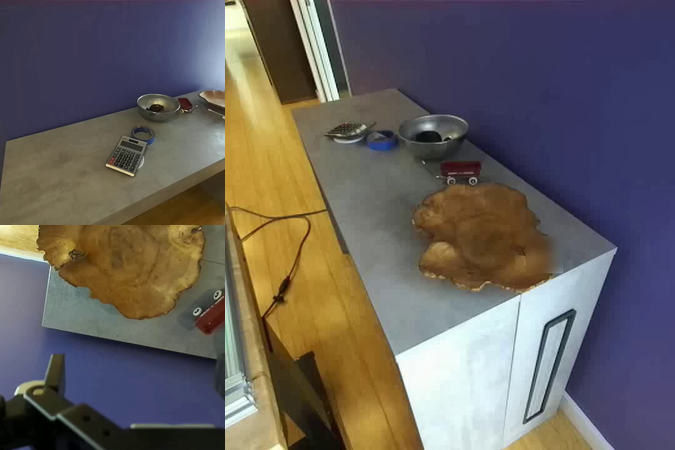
1. Please give distance of the wooden plate seen at (128,267) from the red toy wagon seen at (219,312). Use cm. Format: JSON
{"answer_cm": 21.7}
2. How far is the red toy wagon seen at (219,312) from me, looking through this camera? Use cm. Format: JSON
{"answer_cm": 61.3}
3. How far does the wooden plate seen at (128,267) lie from the point of view of this shot? Use cm. Format: JSON
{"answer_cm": 57.5}
4. Work out how far the spot at pixel (80,267) is from the spot at pixel (190,335). Use cm. Format: JSON
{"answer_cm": 31.1}
5. Estimate the distance from the camera to the spot at pixel (6,247). Use cm. Format: JSON
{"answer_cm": 123.5}
6. Now determine: the spot at pixel (190,335) or the spot at pixel (90,258), which is farther from the camera? Format: JSON
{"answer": "spot at pixel (190,335)"}
